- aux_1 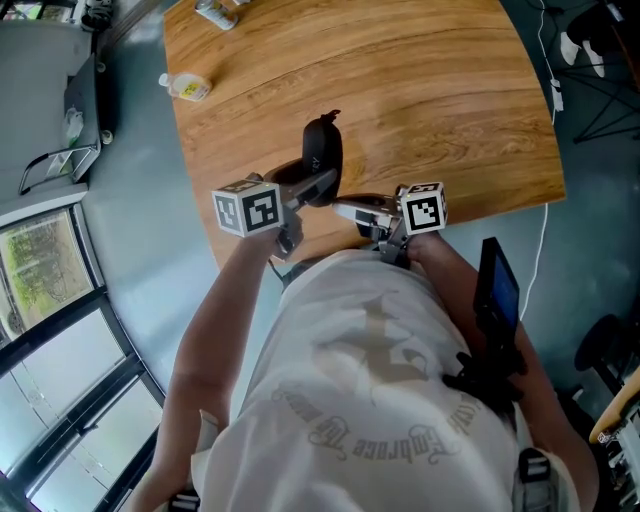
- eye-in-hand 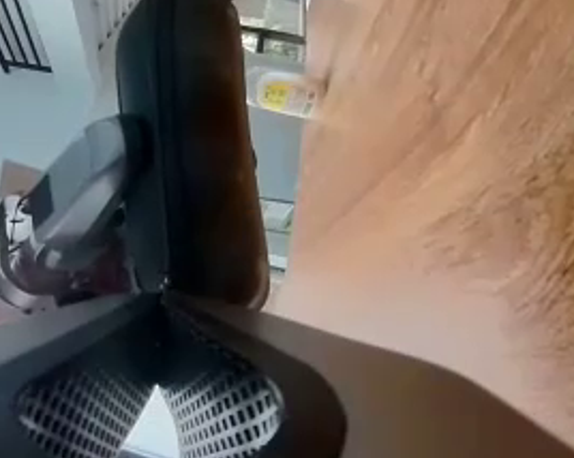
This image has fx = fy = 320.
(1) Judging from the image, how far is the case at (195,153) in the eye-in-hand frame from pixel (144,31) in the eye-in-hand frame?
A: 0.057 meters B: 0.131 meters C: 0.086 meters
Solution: A
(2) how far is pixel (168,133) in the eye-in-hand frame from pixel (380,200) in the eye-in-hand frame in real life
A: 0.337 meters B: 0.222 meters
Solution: B
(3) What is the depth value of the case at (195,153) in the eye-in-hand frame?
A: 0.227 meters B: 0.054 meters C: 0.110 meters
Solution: C
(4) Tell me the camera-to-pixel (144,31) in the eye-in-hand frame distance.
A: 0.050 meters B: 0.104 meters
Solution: B
